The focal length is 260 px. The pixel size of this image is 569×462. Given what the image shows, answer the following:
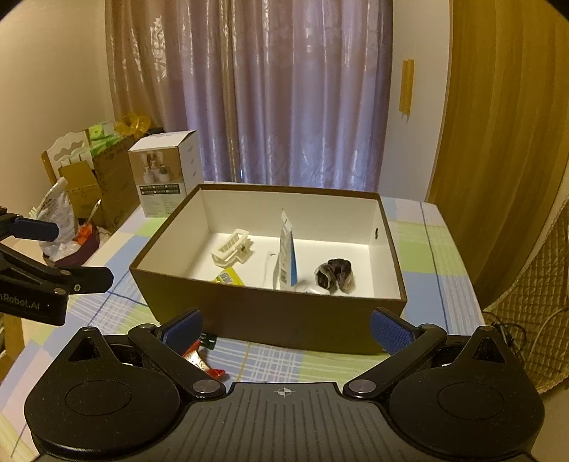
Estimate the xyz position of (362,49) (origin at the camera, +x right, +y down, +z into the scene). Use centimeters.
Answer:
(40.0, -101.1, 105.1)

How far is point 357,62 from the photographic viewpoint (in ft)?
3.61

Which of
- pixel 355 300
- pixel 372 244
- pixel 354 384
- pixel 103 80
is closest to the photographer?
pixel 354 384

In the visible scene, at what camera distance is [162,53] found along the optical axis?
1.21 meters

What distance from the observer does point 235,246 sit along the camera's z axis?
474 millimetres

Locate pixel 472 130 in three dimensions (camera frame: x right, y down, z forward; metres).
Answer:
(0.479, -0.294, 0.506)

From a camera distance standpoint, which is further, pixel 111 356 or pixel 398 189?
pixel 398 189

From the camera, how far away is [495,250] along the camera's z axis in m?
0.69

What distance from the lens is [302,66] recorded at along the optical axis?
1198 mm

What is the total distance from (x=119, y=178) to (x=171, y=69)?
2.554 ft

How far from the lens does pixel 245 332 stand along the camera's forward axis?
0.34 metres

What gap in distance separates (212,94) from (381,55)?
3.119 feet

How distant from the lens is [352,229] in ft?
1.63

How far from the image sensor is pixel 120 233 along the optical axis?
0.56m

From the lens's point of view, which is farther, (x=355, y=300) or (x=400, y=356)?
(x=355, y=300)

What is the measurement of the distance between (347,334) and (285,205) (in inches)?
10.57

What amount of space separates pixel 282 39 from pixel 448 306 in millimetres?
1442

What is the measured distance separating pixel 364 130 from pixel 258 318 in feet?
4.40

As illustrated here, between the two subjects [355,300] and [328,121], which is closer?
[355,300]

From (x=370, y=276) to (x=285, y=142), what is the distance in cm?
126.9

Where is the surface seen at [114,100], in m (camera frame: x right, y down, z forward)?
(-1.239, -1.057, 1.427)

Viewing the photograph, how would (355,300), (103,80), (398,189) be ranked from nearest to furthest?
(355,300) → (398,189) → (103,80)

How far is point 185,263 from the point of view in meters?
0.46
